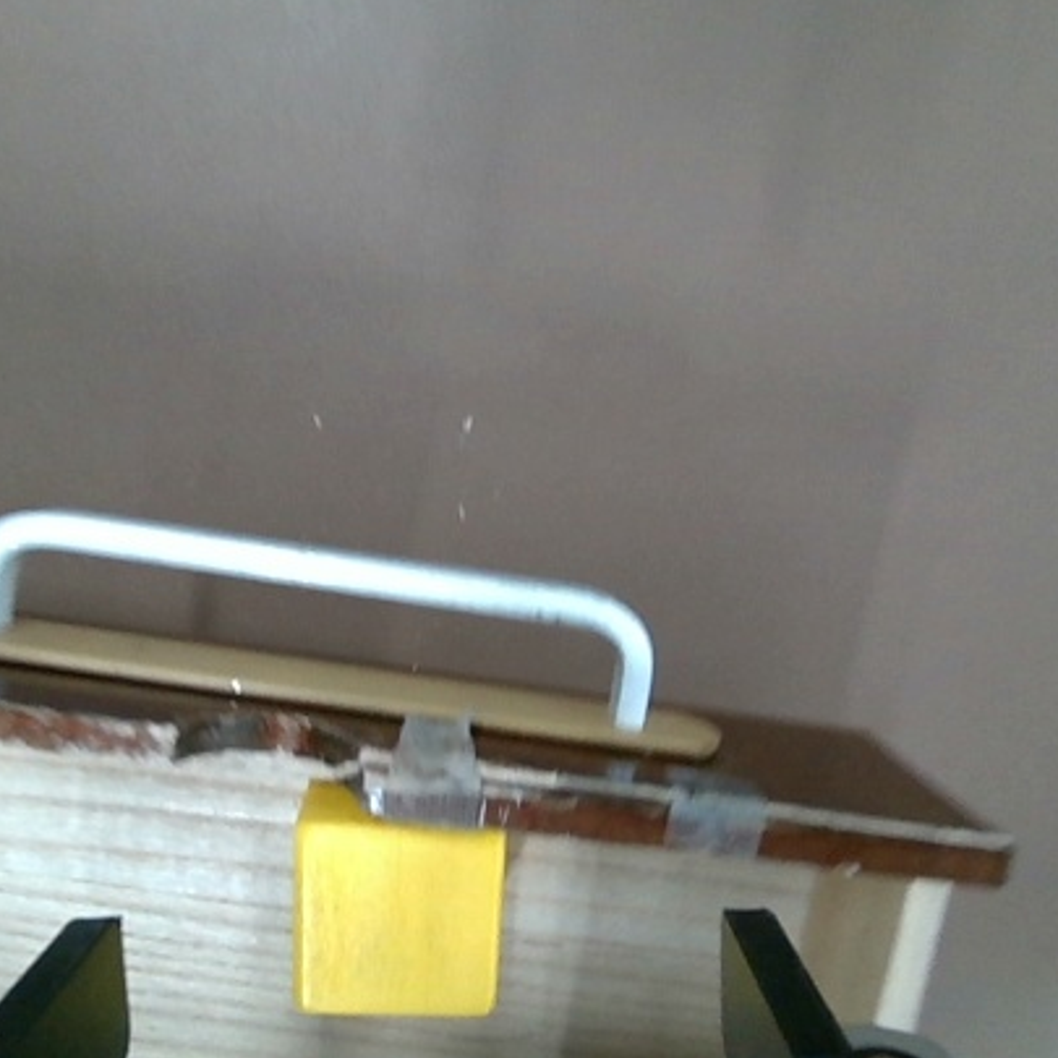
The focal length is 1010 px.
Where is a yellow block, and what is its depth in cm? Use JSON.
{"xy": [395, 899], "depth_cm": 22.3}
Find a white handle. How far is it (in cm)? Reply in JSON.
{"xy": [210, 552], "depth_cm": 23.1}
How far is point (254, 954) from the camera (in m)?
0.276
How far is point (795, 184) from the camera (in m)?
0.359
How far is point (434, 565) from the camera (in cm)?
38.3
